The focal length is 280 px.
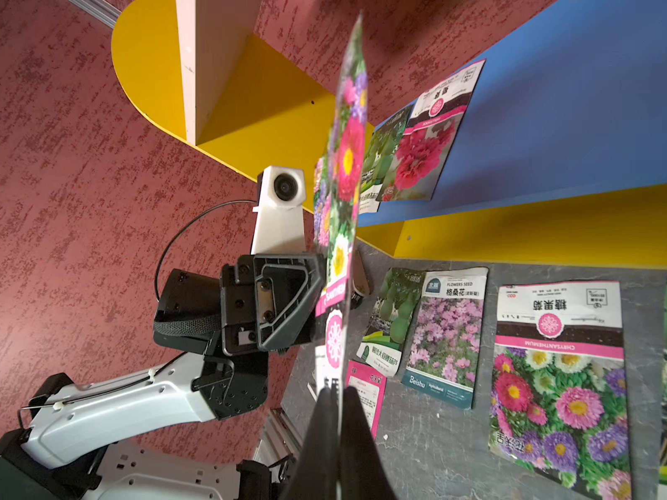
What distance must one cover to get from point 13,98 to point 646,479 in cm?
110.3

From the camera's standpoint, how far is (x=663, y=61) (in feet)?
0.551

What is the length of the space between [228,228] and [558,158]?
0.741m

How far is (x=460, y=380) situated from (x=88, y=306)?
30.11 inches

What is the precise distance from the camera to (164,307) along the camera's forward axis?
10.09 inches

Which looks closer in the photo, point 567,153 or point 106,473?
point 567,153

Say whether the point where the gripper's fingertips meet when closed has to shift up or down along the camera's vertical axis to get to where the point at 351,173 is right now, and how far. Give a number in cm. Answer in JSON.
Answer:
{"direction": "up", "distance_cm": 7.5}

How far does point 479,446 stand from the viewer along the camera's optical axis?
12.19 inches

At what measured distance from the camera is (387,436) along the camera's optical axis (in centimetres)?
42.1

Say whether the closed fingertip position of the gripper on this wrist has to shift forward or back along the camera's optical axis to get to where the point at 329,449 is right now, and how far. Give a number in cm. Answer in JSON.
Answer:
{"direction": "back", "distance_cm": 2.7}

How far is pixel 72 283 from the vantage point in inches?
24.69

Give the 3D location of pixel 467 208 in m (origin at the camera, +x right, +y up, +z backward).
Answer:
(0.129, 0.038, -0.268)

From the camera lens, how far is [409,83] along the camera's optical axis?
588mm

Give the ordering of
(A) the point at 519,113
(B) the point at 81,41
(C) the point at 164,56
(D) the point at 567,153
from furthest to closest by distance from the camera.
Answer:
(B) the point at 81,41, (C) the point at 164,56, (A) the point at 519,113, (D) the point at 567,153

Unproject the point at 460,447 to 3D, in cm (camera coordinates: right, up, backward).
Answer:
(14.8, -21.3, -32.7)

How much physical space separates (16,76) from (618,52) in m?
1.004

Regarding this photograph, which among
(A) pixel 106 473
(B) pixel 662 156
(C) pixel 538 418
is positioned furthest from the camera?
(A) pixel 106 473

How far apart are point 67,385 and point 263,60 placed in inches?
19.45

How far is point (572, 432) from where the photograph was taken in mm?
250

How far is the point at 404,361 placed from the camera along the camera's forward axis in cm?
44.8

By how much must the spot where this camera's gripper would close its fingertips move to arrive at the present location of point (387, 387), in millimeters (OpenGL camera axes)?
(86, -157, -360)

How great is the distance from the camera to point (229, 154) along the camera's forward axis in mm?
425

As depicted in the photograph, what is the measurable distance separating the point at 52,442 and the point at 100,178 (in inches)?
22.14

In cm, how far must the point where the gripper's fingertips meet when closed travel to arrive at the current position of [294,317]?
8.5

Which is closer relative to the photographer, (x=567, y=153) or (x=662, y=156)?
(x=662, y=156)

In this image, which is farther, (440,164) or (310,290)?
(440,164)

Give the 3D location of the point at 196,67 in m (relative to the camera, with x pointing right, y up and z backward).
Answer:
(-0.114, 0.143, -0.233)
